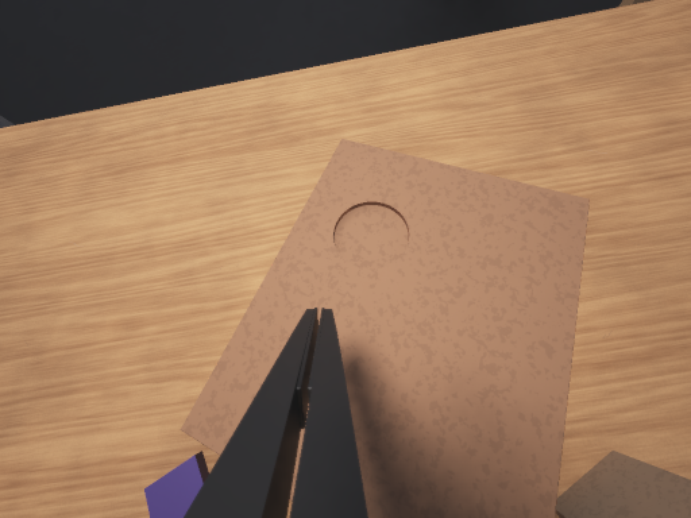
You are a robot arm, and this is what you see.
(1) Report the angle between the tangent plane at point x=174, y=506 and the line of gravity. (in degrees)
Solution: 90
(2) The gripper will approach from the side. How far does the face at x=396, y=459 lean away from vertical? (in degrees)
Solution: 90
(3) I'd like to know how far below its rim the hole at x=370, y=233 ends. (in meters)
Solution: 0.003
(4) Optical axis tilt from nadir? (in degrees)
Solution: 23
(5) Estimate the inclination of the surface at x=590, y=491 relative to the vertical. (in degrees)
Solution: 0
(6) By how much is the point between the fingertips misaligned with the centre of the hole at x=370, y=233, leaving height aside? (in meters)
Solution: 0.057
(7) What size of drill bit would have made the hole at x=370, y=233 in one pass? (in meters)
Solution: 0.042
